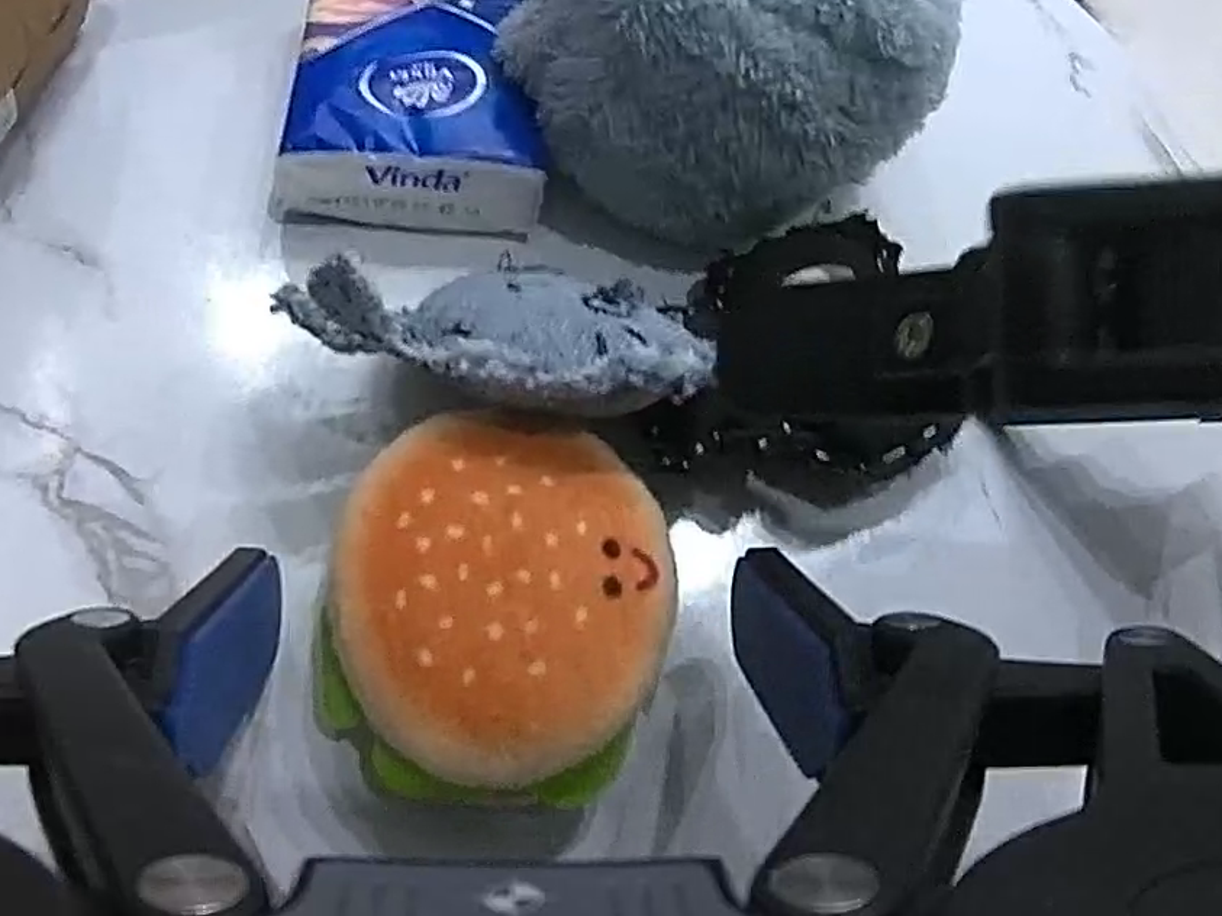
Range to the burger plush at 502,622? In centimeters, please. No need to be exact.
13 centimeters

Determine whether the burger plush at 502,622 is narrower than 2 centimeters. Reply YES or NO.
NO

